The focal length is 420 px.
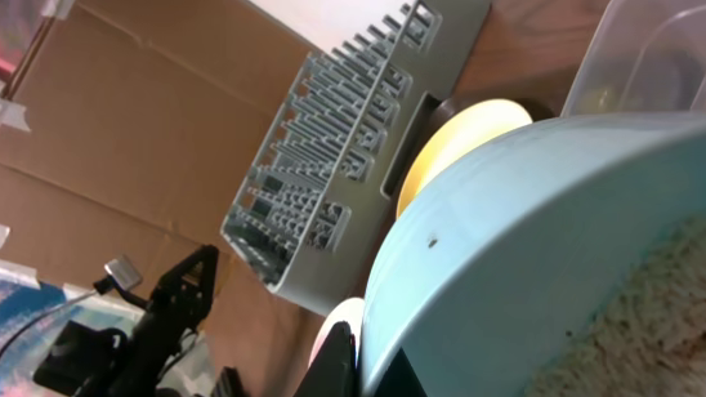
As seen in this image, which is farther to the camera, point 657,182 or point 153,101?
point 153,101

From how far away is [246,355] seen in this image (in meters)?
0.758

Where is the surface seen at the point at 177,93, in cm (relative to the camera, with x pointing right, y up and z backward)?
(-42.1, 25.2, -100.5)

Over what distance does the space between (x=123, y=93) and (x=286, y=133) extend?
1.265 ft

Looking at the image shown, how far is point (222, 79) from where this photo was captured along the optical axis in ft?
3.410

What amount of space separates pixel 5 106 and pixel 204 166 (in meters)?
0.415

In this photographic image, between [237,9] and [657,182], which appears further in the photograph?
[237,9]

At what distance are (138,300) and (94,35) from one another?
706mm

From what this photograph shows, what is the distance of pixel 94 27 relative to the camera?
923 mm

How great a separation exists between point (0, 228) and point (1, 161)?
0.147 metres

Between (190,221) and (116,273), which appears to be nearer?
(116,273)

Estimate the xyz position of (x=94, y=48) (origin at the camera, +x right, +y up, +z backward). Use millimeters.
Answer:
(-573, 333, -928)

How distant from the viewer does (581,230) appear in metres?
0.125

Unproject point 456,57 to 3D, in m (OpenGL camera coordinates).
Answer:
(0.139, 0.189, -0.561)

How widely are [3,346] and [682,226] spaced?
4.114 ft

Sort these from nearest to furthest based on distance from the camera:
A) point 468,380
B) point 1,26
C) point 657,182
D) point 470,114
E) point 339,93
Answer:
point 657,182 → point 468,380 → point 470,114 → point 339,93 → point 1,26

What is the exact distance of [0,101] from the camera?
2.883 ft

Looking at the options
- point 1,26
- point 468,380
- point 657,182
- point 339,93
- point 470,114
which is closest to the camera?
point 657,182

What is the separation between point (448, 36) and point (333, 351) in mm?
549

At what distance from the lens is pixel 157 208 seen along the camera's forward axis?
102.5 cm

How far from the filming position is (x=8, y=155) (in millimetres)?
896

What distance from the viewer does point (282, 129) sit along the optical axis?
965mm

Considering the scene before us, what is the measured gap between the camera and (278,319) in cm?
70.8
